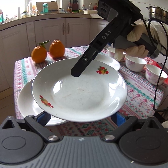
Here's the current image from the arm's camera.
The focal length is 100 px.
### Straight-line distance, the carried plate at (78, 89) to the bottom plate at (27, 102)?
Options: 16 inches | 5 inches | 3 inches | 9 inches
5 inches

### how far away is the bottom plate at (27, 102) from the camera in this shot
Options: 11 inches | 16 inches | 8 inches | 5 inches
8 inches

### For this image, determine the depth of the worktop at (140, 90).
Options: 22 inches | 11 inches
11 inches

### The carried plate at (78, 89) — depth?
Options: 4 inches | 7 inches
7 inches

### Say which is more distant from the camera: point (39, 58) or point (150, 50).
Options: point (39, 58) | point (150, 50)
point (39, 58)

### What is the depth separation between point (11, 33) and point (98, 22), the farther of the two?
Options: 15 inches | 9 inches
15 inches

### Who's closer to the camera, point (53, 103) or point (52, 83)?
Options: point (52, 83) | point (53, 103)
point (53, 103)

